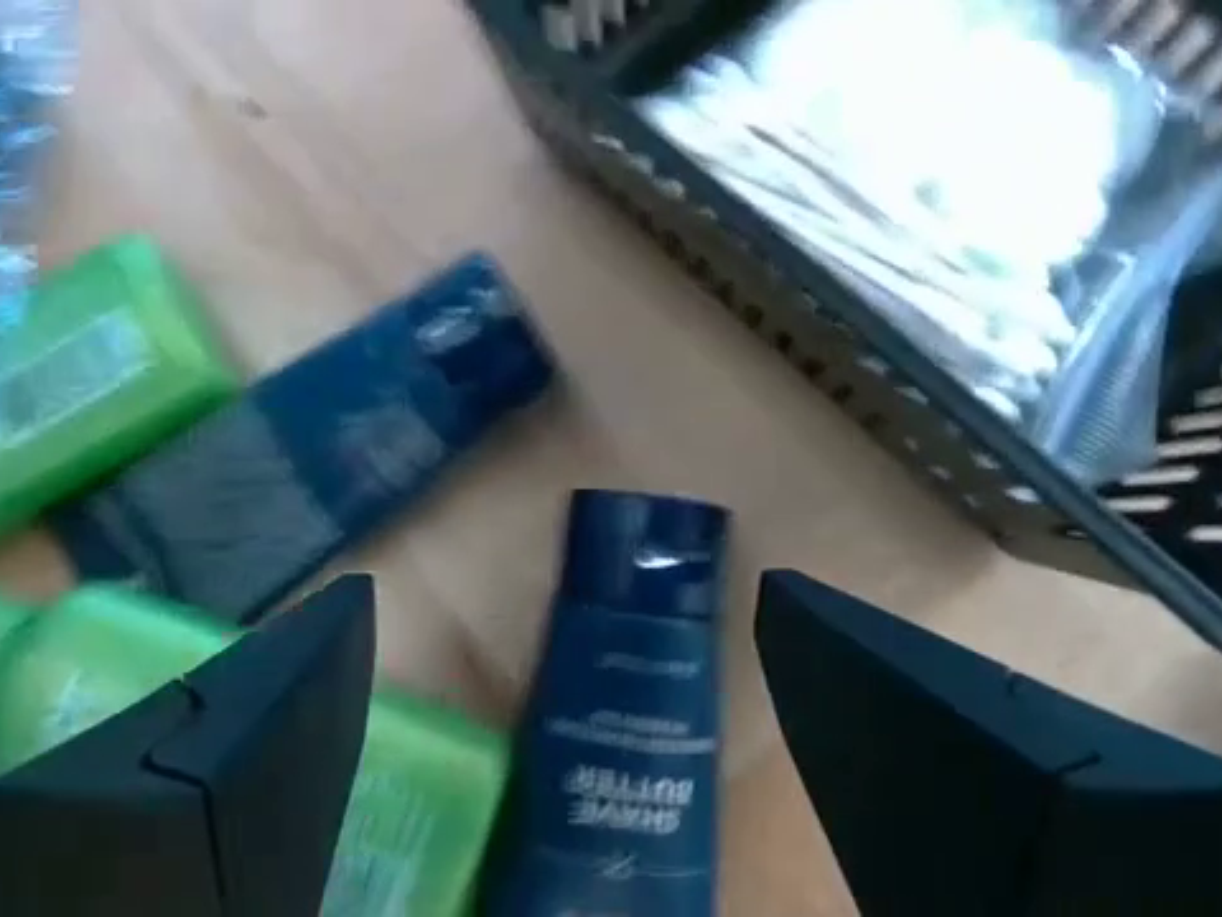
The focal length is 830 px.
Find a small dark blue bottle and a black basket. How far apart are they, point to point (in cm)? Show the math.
Small dark blue bottle: at (607, 844), depth: about 12.3 cm
Black basket: at (1185, 533), depth: about 10.8 cm
Gap in the image plane: about 8.9 cm
Depth gap = 12.3 - 10.8 = 1.5 cm
Total distance = sqrt(gap in the image plane^2 + depth gap^2) = sqrt(8.9^2 + 1.5^2) = 9.0 cm
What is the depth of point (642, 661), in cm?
12.5
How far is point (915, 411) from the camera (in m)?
0.124
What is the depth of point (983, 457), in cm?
11.6
